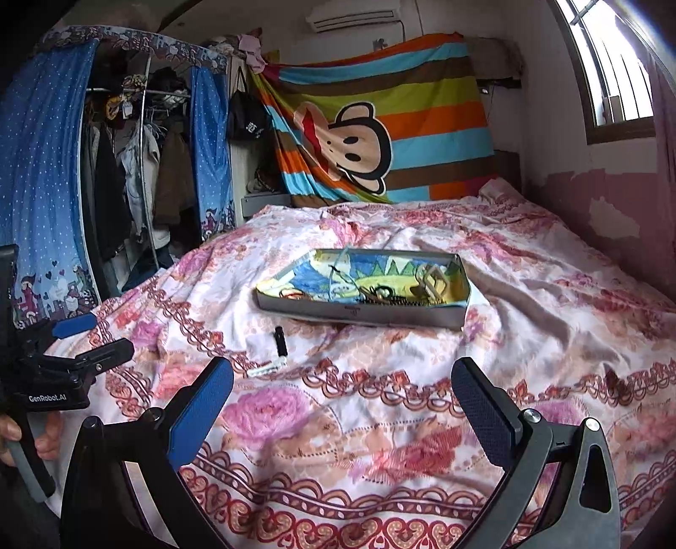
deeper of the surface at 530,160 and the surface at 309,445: the surface at 530,160
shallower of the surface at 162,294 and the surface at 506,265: the surface at 162,294
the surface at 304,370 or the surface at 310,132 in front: the surface at 304,370
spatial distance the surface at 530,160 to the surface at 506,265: 138.0 centimetres
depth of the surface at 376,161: 160.3 centimetres
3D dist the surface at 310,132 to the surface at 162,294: 151.4 centimetres
